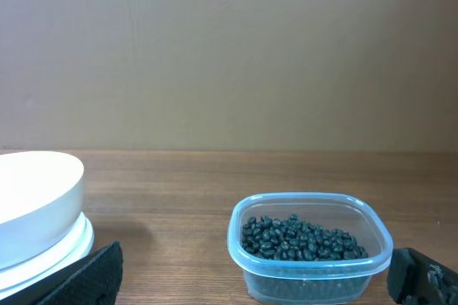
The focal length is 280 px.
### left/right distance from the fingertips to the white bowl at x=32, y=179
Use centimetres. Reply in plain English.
Estimate: 29.6 cm left.

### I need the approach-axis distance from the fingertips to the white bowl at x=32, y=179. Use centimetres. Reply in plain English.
Approximately 24.4 cm.

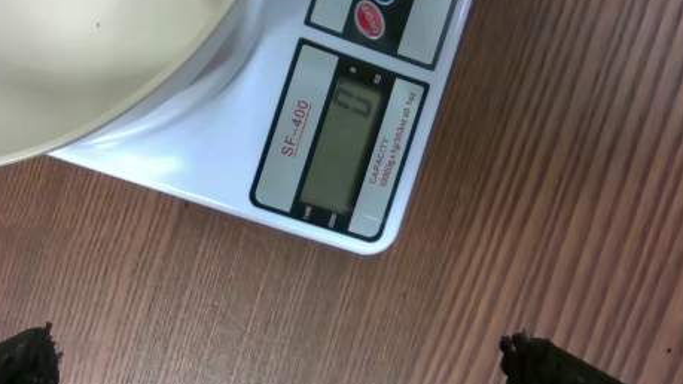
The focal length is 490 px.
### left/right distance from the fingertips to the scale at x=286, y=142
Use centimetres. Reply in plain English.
Estimate: 0.2 cm left.

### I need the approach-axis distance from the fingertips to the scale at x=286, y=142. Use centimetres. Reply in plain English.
Approximately 10.7 cm.

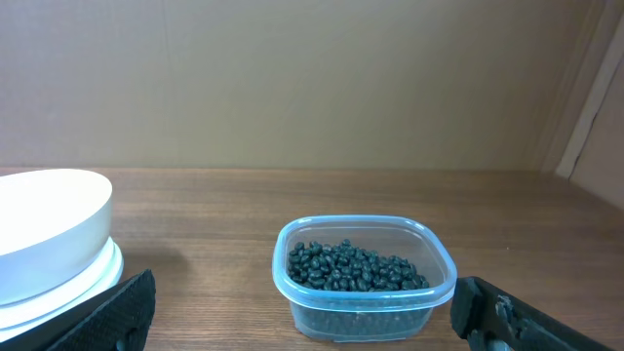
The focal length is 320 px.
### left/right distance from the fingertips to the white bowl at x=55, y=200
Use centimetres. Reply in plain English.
Estimate: 29.6 cm left.

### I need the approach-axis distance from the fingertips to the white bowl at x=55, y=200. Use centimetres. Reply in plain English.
Approximately 24.4 cm.

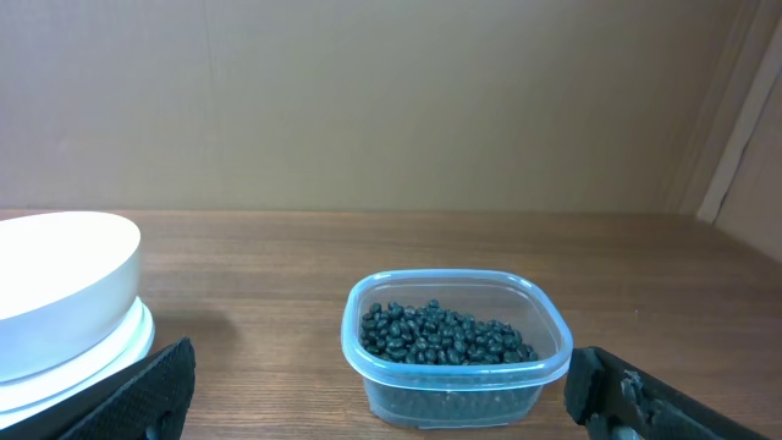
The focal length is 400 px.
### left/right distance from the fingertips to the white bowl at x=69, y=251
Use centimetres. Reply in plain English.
Estimate: 29.6 cm left.

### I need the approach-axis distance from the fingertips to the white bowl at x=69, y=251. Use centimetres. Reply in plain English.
Approximately 24.4 cm.

